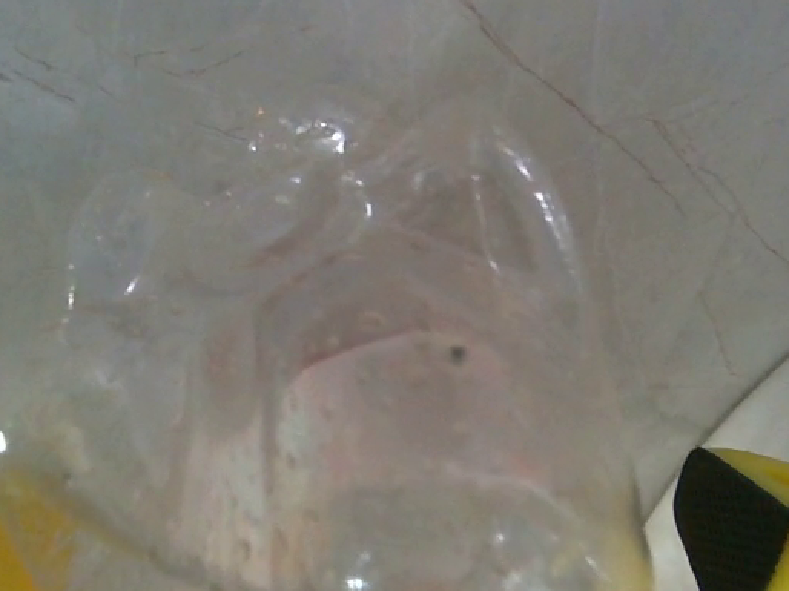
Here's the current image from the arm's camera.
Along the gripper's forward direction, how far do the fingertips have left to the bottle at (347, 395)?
around 1.4 centimetres
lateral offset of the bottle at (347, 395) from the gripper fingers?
0.5 centimetres left
